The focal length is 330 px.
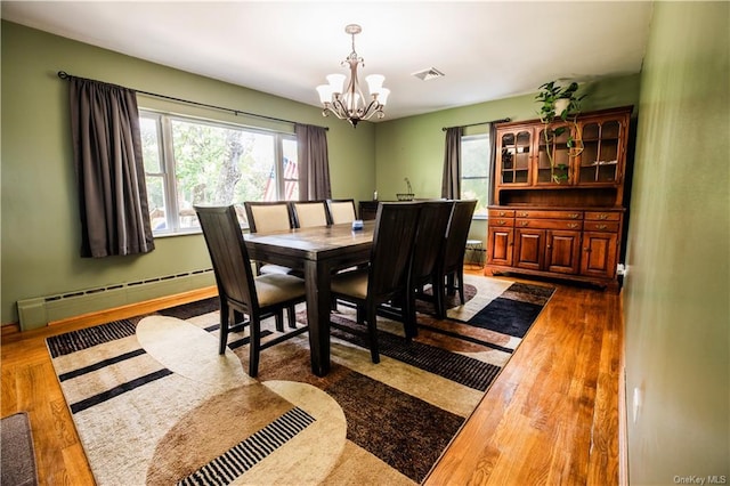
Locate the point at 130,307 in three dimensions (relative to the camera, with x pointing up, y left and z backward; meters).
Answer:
(-0.63, 2.30, -3.22)

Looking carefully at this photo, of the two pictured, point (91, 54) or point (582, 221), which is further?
point (582, 221)

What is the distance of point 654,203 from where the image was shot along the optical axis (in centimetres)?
139

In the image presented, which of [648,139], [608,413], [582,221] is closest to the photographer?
[608,413]

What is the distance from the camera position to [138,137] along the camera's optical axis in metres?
3.19

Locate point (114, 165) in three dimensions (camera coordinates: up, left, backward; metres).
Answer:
(0.71, 2.30, -3.02)

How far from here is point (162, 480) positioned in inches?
49.9

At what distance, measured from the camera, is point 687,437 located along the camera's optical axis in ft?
1.77

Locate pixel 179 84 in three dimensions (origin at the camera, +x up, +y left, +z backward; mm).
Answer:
(1690, 1983, -3516)

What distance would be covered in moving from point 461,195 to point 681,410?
481 centimetres

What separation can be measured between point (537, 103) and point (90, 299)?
218 inches

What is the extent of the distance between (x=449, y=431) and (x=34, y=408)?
211 centimetres

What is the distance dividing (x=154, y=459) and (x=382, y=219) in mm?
1536

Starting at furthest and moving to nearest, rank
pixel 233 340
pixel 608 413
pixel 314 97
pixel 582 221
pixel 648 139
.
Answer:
pixel 314 97 > pixel 582 221 > pixel 233 340 > pixel 648 139 > pixel 608 413

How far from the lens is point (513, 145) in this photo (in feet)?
14.1

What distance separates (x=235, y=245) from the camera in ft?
5.98

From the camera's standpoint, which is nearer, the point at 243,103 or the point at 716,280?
the point at 716,280

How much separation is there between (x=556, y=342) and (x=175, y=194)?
3886 mm

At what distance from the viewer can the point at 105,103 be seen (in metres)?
2.96

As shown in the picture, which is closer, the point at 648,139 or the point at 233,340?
the point at 648,139

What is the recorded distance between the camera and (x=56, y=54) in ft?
9.05

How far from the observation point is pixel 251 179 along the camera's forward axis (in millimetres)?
4324

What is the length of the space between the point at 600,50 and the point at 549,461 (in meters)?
3.52
